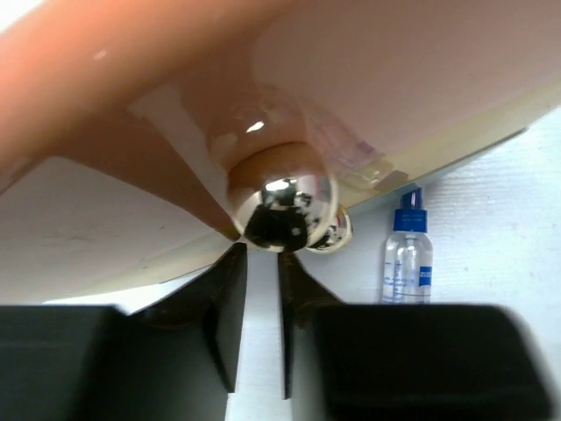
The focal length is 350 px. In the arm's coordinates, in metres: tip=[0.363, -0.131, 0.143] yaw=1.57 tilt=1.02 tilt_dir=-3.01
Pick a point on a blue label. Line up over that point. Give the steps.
Blue label: pixel (425, 272)
Going straight down, the gripper lands at: (302, 253)
Error right in the image ≈ 0.088 m
Error up in the image ≈ -0.012 m
Image right, in the arm's axes = (cos(yaw), sin(yaw)) = (cos(1.57), sin(1.57)) = (0.001, 1.000)
Image up, in the arm's axes = (-sin(yaw), cos(yaw)) = (-1.000, 0.001)
Move = error right × image right + error up × image up = 0.088 × (0.001, 1.000) + (-0.012) × (-1.000, 0.001) = (0.012, 0.088) m
Target = tip + move = (0.363, -0.131) + (0.012, 0.088) = (0.375, -0.043) m
Distance to move = √(0.012² + 0.088²) = 0.089 m
Lined up before the move (within 0.02 m)? 0.089 ≥ 0.02, so no
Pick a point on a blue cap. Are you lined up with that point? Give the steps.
Blue cap: pixel (409, 218)
Going straight down, the gripper lands at: (302, 253)
Error right in the image ≈ 0.079 m
Error up in the image ≈ 0.025 m
Image right, in the arm's axes = (cos(yaw), sin(yaw)) = (cos(1.57), sin(1.57)) = (0.001, 1.000)
Image up, in the arm's axes = (-sin(yaw), cos(yaw)) = (-1.000, 0.001)
Move = error right × image right + error up × image up = 0.079 × (0.001, 1.000) + 0.025 × (-1.000, 0.001) = (-0.025, 0.079) m
Target = tip + move = (0.363, -0.131) + (-0.025, 0.079) = (0.338, -0.052) m
Distance to move = √((-0.025)² + 0.079²) = 0.083 m
Lined up (within 0.02 m)? 0.083 ≥ 0.02, so no
